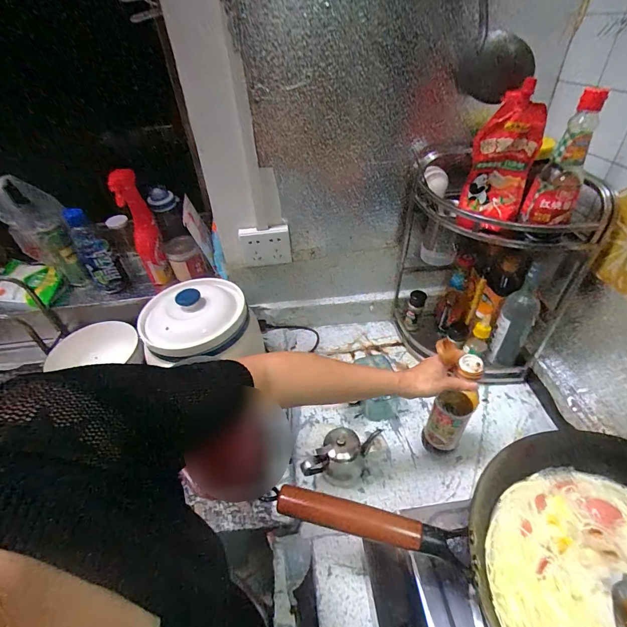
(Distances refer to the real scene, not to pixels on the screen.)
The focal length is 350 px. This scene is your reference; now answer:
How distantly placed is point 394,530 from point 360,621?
248mm

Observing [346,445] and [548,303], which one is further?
[548,303]

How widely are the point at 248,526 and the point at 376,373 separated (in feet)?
1.172

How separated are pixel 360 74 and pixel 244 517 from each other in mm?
776

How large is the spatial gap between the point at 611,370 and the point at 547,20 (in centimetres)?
58.7

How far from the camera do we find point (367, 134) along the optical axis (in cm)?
67.3

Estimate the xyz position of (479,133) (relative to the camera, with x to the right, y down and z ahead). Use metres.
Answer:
(0.252, -0.273, 0.536)

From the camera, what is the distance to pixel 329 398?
46.8 centimetres

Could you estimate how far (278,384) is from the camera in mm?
432

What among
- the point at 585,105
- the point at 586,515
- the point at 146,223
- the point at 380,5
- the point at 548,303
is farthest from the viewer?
the point at 146,223

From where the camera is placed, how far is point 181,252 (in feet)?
2.692

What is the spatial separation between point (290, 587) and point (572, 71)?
37.54 inches

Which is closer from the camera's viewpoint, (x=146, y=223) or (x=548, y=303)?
(x=548, y=303)

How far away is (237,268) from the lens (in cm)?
81.5

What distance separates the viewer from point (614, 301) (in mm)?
583

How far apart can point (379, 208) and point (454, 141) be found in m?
0.186

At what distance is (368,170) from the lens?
718 mm

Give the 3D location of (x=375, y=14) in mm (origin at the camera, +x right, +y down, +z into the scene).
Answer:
(95, -460, 544)

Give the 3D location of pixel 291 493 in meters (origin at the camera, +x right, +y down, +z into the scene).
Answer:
(-0.024, 0.198, 0.388)

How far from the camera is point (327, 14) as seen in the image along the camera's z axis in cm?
54.2

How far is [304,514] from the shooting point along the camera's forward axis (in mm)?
380

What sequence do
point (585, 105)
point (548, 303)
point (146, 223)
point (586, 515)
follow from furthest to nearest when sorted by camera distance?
point (146, 223), point (548, 303), point (585, 105), point (586, 515)

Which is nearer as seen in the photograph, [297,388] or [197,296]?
[297,388]
